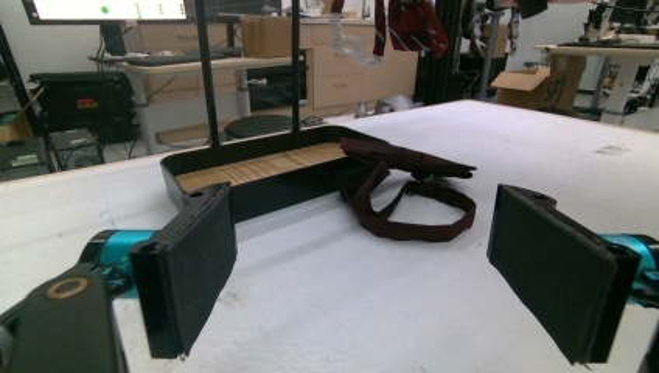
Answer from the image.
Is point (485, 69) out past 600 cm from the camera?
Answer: No.
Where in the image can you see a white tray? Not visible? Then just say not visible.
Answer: not visible
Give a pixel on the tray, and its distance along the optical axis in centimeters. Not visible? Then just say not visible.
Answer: (257, 196), 26 cm
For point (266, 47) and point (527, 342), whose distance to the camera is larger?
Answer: Point (266, 47).
